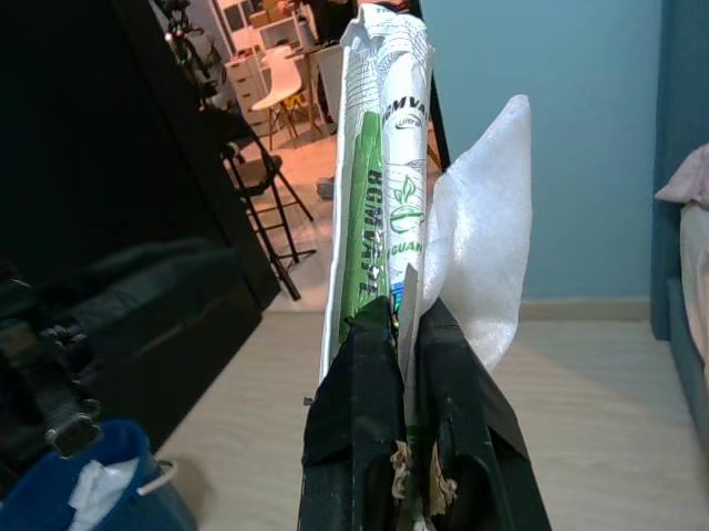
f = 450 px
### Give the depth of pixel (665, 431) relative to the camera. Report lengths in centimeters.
~85.4 centimeters

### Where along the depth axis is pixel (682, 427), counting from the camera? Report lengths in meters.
~0.855 meters

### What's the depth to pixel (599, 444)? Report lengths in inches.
~33.8 inches

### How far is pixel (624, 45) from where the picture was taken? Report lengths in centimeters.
~83.8 centimeters

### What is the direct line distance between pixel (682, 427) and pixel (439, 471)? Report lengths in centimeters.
~104.1 centimeters

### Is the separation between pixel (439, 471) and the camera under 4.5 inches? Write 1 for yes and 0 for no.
1

